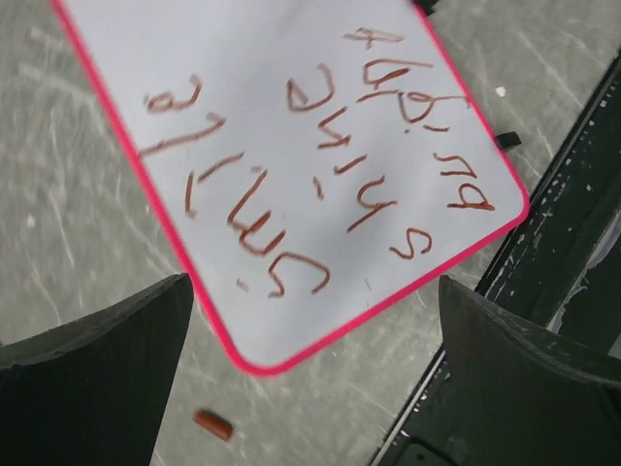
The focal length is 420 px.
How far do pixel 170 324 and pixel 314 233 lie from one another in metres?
0.15

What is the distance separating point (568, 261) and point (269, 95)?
0.30m

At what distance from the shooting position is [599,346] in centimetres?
35.8

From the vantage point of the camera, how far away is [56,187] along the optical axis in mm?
461

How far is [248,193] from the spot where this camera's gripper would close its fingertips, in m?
0.13

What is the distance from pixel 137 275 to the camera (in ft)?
1.45

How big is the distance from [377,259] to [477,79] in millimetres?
224

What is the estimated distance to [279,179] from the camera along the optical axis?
279mm

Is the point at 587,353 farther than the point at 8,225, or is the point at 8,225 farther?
the point at 8,225

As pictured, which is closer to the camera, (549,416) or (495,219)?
(549,416)

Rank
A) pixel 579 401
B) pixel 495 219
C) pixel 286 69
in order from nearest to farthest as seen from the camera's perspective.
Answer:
1. pixel 579 401
2. pixel 286 69
3. pixel 495 219

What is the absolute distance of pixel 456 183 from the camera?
1.075 feet

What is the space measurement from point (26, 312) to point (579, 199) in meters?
0.57

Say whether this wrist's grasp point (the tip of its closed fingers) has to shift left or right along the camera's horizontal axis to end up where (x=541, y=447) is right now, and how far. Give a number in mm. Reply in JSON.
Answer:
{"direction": "right", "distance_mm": 39}

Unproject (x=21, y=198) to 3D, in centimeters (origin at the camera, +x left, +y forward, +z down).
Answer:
(31.3, 46.8, -3.7)

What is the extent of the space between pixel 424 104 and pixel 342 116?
3.11 inches

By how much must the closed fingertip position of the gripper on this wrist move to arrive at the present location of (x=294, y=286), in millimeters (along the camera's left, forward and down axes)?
(11, 113, 15)

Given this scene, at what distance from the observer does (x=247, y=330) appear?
0.805ft

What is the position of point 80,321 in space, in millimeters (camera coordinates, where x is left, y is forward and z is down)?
(55, 103, 21)

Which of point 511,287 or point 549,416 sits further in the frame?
point 511,287

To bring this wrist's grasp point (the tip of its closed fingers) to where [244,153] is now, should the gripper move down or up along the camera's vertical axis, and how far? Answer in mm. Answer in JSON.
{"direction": "up", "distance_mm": 70}

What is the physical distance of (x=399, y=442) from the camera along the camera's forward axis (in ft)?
1.28

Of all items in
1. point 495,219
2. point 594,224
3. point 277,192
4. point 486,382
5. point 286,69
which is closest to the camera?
point 486,382

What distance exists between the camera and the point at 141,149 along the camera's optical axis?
0.837ft

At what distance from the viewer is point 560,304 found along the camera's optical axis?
36.6cm

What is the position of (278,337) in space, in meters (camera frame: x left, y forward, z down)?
(0.018, 0.250, 0.062)

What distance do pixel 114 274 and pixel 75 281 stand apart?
45 millimetres
